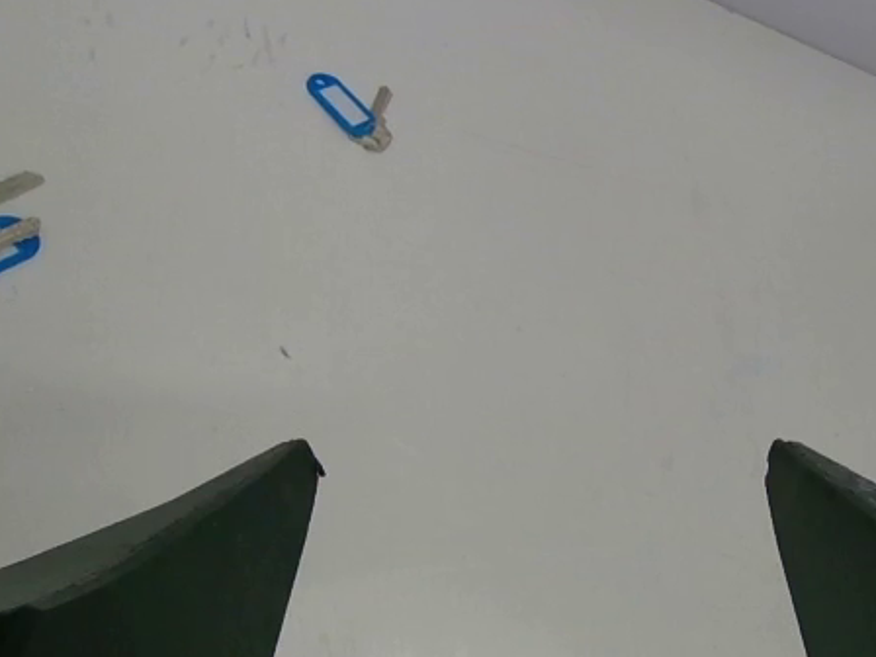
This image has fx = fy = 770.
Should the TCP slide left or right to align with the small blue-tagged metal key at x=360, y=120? The answer is left.
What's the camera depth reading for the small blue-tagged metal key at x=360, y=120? I'd say 45.2 cm.
